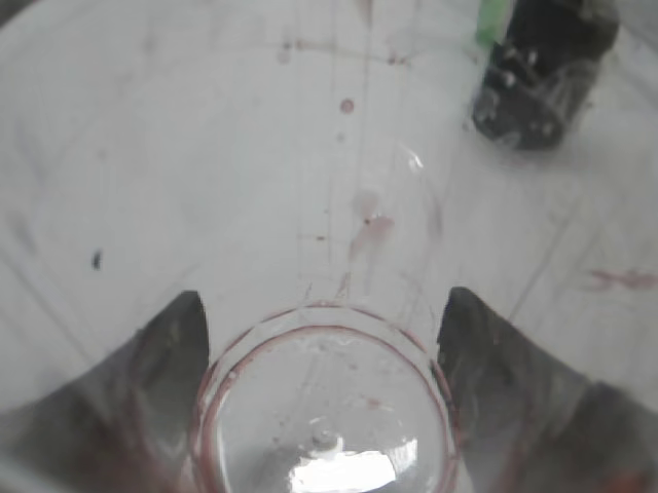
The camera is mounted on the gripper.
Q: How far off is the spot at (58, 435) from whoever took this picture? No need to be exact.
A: 7 cm
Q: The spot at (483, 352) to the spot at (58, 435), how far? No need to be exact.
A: 7 cm
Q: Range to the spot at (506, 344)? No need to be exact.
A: 10 cm
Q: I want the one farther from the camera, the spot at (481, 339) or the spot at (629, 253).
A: The spot at (629, 253)
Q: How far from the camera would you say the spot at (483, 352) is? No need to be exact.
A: 10 cm
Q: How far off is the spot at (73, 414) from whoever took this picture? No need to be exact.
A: 7 cm
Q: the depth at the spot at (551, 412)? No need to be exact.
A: 7 cm
